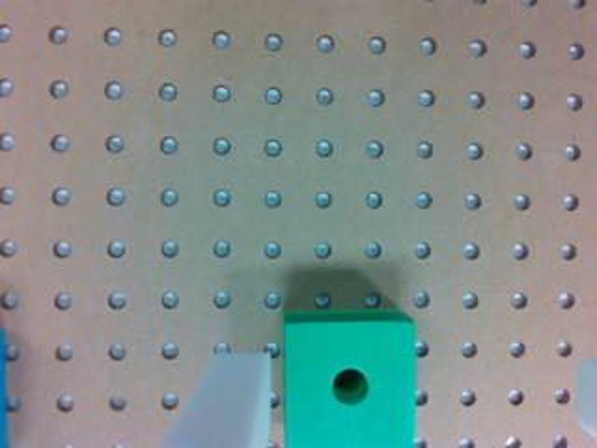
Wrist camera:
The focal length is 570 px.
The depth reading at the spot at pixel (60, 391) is 274 mm.
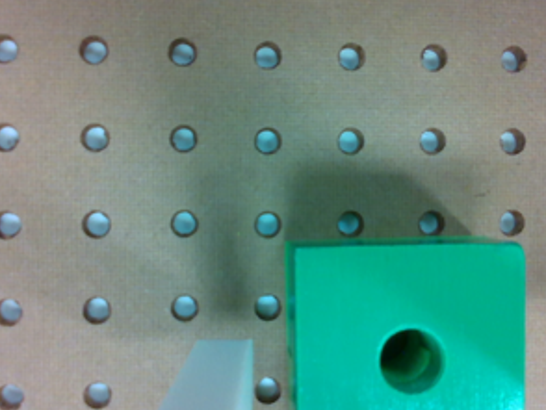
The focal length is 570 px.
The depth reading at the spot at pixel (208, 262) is 167 mm.
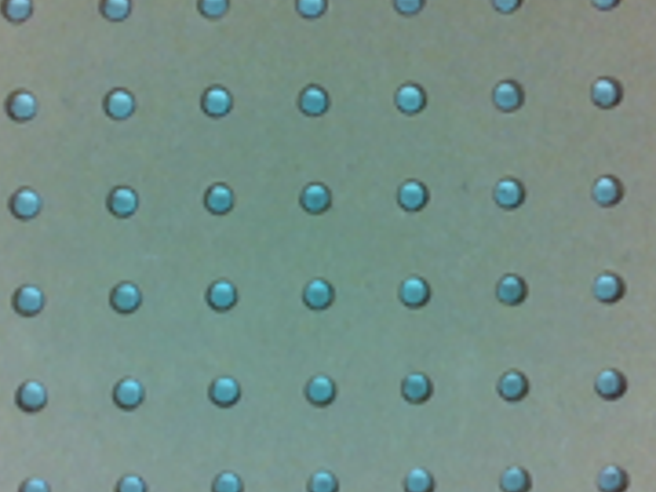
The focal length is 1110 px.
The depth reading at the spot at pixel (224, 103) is 290 mm.
